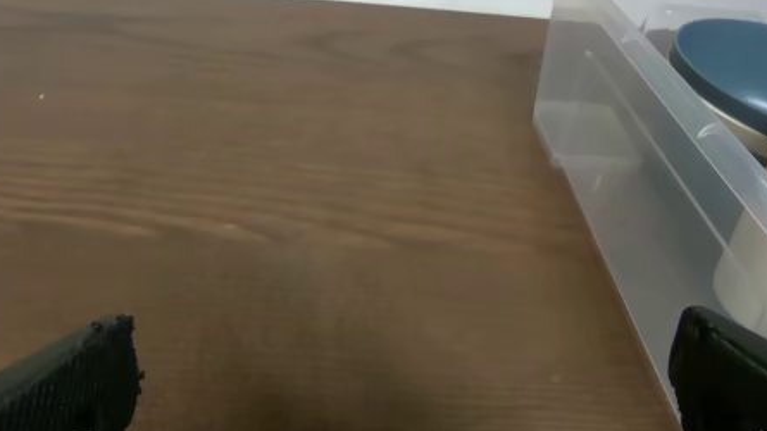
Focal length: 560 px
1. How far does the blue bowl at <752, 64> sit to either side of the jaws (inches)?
right by 10.3 inches
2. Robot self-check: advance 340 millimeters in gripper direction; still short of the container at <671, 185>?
no
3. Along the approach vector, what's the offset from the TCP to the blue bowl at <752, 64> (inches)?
12.6 inches
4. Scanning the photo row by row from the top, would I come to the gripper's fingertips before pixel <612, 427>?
yes
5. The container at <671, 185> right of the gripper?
yes
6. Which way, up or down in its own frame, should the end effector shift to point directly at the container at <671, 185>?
down
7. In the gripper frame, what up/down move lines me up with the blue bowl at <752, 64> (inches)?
down by 2.2 inches
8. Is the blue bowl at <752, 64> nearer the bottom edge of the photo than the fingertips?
no
